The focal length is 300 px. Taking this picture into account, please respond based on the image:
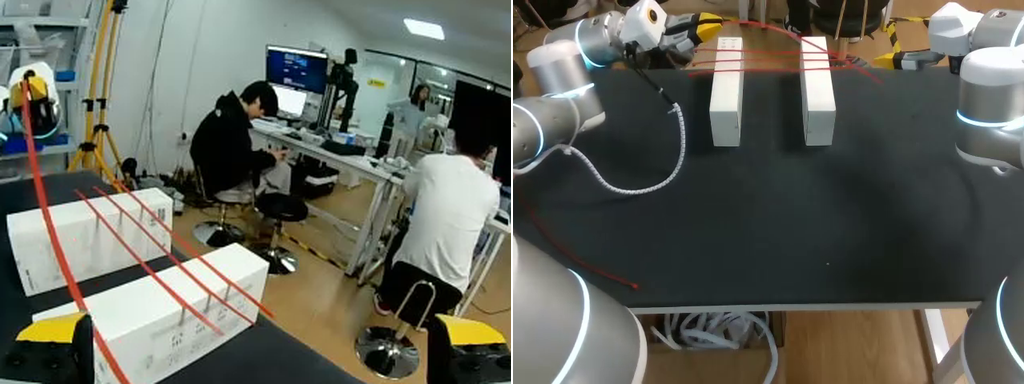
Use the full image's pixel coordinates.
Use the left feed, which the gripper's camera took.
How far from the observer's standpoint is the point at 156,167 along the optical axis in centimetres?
292.4

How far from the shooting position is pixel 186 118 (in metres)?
2.985

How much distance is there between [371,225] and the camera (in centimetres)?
182.8

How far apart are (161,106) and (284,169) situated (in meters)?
1.543

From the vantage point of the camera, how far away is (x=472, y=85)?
4.699 feet

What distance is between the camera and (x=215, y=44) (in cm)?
289.2

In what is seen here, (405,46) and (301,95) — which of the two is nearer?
(301,95)

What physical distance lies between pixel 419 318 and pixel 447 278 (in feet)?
0.695

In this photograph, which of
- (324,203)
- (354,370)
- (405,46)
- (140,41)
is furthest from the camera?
(405,46)

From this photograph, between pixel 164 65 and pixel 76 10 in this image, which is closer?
pixel 76 10

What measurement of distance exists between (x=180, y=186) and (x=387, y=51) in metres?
4.897

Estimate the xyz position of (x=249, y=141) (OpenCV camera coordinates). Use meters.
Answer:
(-0.036, -0.277, 1.635)

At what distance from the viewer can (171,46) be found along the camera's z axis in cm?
252.1

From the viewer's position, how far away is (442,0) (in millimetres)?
2374

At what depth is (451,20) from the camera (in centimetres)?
280.2

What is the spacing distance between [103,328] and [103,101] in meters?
2.104

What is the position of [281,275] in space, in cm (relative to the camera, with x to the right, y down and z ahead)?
(16.6, 53.7, 184.9)
